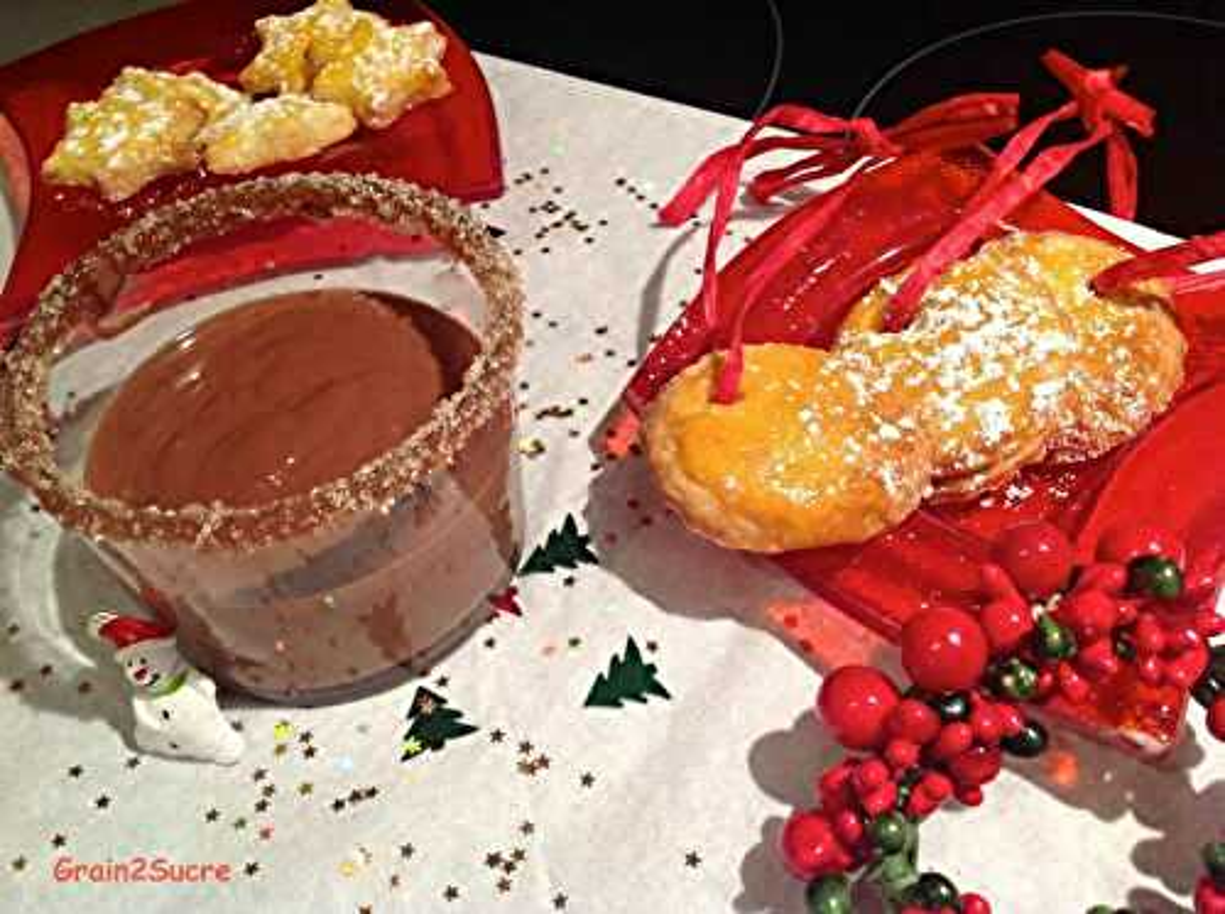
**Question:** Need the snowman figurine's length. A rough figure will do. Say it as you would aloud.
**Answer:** Thirty-two millimetres

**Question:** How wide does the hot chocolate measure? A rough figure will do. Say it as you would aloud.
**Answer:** Seventy-two millimetres

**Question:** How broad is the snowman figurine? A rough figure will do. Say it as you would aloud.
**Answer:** Thirteen millimetres

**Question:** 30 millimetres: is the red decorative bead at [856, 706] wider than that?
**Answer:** No

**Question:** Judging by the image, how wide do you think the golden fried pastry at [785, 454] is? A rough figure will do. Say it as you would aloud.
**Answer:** Forty-eight millimetres

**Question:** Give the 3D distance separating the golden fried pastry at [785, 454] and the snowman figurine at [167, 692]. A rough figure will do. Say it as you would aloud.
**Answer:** One hundred thirteen millimetres

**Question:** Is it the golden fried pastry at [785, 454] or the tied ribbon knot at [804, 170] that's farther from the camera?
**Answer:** The tied ribbon knot

